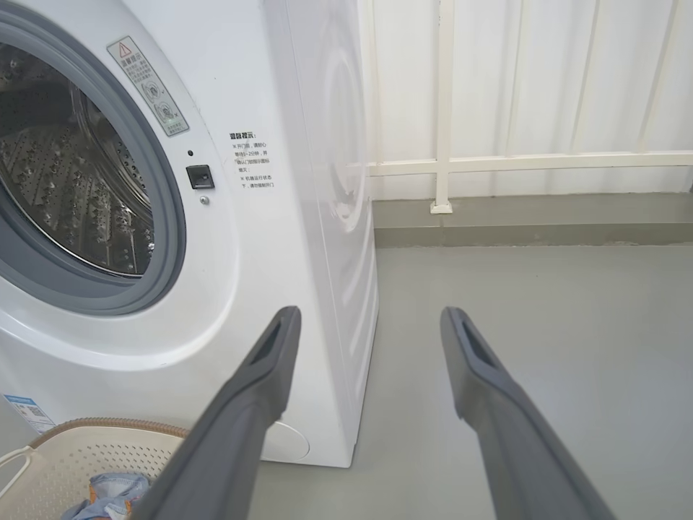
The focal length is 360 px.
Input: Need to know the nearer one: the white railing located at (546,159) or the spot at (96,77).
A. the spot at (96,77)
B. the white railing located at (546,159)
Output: A
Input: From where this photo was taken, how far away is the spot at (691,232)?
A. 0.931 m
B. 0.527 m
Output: A
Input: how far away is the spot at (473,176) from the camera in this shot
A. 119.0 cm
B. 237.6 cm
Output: A
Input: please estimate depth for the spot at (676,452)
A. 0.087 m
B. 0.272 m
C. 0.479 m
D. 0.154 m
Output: C
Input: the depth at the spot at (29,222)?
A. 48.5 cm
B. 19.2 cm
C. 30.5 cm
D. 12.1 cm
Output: A
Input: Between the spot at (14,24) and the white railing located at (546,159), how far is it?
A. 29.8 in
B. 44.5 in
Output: B
